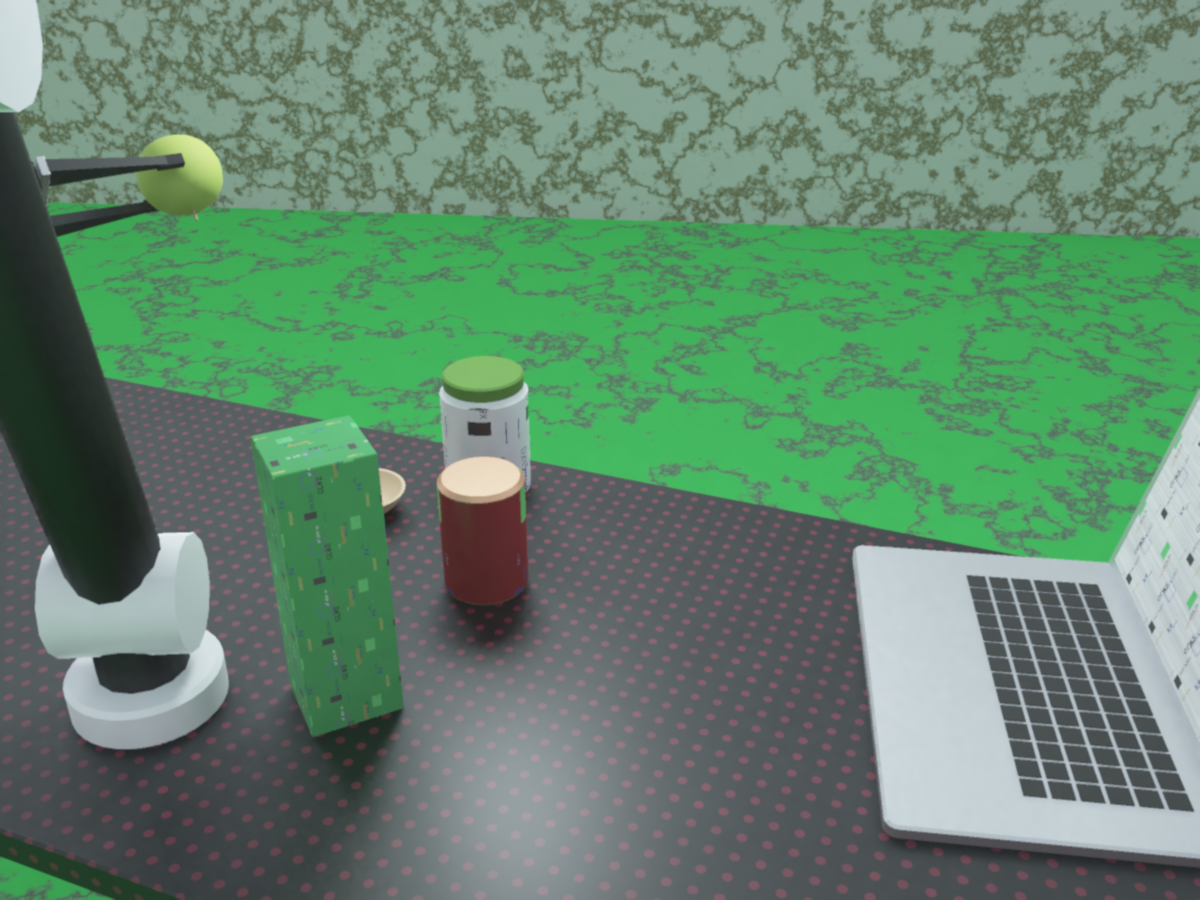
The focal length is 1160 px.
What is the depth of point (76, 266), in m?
3.763
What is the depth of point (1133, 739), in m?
0.836
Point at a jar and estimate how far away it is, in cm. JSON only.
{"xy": [485, 412], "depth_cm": 108.5}
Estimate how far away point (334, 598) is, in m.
0.811
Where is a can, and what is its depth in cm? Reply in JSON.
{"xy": [483, 530], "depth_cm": 95.7}
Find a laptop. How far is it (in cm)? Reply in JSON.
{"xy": [1045, 686], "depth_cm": 88.6}
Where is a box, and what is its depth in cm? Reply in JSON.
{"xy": [330, 570], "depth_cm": 79.9}
